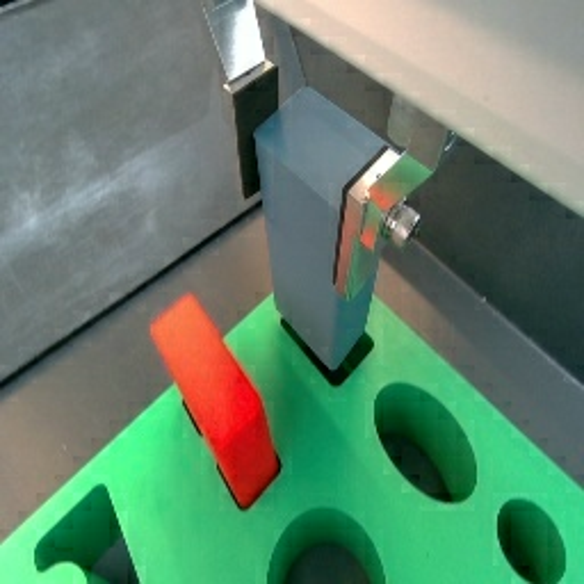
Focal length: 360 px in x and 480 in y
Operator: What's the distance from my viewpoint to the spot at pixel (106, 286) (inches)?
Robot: 12.2 inches.
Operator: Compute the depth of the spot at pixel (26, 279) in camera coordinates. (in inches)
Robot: 11.5 inches.
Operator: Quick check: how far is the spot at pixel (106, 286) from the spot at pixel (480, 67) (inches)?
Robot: 12.4 inches.
